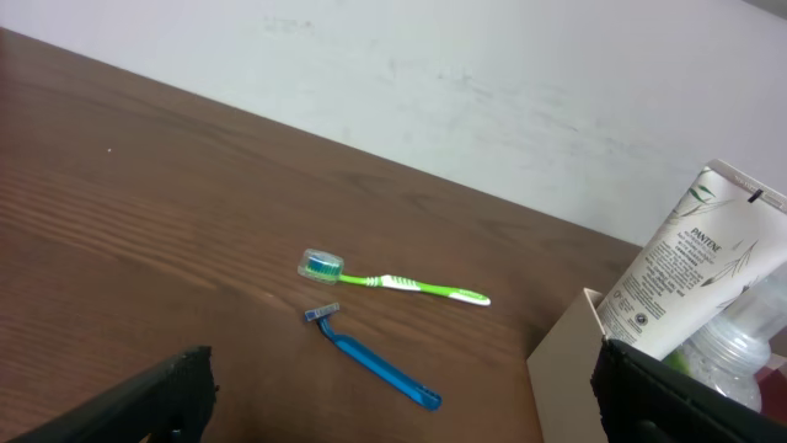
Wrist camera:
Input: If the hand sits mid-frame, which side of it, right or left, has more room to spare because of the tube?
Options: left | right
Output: left
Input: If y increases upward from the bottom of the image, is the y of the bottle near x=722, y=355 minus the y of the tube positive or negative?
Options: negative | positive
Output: negative
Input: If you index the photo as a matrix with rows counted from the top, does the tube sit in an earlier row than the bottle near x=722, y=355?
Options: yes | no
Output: yes
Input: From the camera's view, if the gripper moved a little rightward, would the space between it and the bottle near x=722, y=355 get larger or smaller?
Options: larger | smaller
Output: smaller
